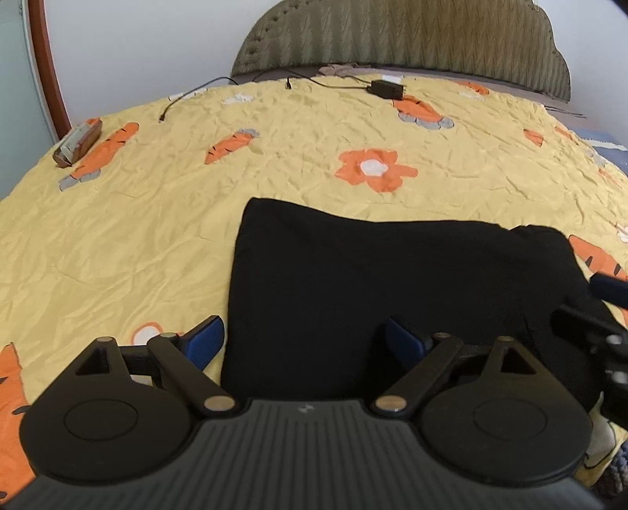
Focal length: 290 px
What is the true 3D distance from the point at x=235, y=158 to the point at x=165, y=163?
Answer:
Best guess: 10.5 cm.
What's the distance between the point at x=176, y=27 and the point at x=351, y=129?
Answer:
About 87.5 cm.
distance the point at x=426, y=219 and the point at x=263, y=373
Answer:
About 19.4 cm apart.
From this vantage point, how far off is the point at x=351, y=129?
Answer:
Estimated at 39.9 cm.
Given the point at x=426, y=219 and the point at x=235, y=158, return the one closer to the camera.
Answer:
That would be the point at x=426, y=219.
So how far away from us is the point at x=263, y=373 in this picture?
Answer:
Roughly 15.0 cm from the viewpoint.
